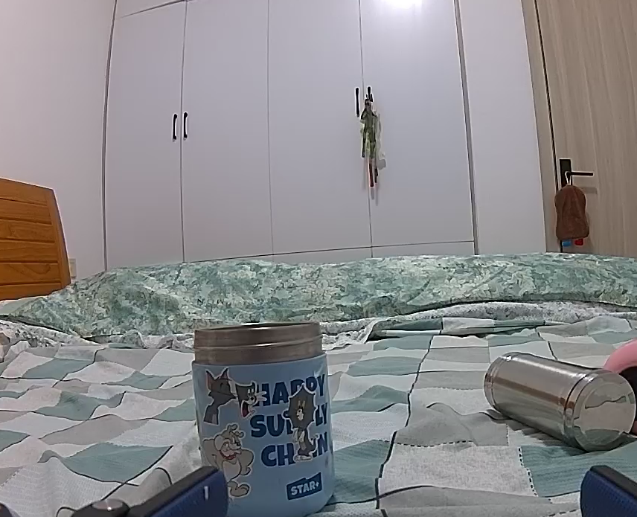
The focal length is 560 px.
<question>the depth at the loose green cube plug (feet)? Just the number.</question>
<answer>no loose green cube plug in view</answer>
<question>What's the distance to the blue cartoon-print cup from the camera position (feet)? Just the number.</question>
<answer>1.0</answer>
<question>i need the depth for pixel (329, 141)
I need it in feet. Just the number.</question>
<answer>7.9</answer>
